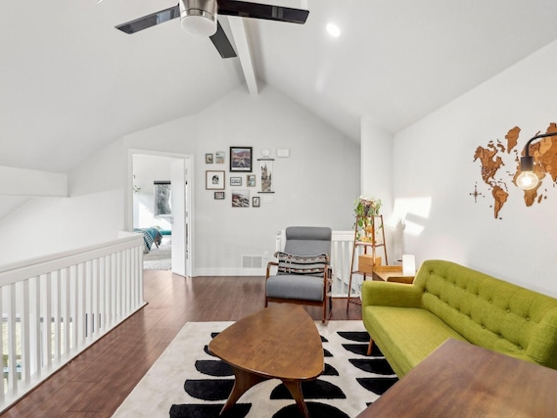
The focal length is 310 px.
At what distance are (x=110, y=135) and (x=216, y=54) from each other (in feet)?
5.81

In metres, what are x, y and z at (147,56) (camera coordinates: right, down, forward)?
(-1.31, -1.54, 3.17)

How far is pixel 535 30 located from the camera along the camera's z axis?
1623 mm

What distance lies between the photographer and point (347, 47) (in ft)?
9.13

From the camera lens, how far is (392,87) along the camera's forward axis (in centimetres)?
298

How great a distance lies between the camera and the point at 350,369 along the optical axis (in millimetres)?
2271

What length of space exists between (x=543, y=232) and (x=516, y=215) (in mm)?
238

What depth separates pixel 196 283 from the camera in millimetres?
4866

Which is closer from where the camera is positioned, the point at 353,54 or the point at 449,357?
the point at 449,357

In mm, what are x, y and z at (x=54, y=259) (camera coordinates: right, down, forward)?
(-1677, 382, 2390)

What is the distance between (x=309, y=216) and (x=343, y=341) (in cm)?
277

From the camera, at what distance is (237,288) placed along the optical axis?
15.0 ft

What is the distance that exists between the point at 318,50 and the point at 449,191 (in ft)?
6.24

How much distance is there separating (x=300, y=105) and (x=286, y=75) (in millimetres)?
911

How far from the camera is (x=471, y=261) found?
7.80 ft

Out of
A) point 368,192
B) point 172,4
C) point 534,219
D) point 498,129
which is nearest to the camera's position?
point 534,219

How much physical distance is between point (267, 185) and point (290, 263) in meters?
1.97

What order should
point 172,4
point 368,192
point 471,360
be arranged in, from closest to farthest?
point 471,360 < point 172,4 < point 368,192

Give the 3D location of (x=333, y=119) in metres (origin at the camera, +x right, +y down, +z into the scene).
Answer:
(0.88, -1.42, 4.89)

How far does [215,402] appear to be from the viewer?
1924mm

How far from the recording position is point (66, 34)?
2347mm

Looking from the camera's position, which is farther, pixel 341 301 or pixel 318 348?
pixel 341 301
